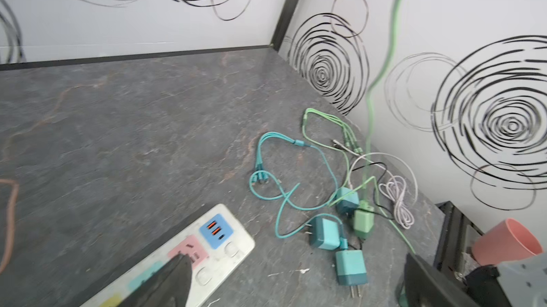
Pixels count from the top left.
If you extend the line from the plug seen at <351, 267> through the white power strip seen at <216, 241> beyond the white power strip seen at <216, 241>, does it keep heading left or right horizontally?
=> left
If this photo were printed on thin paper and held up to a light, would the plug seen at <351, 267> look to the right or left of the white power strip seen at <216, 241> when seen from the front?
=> right
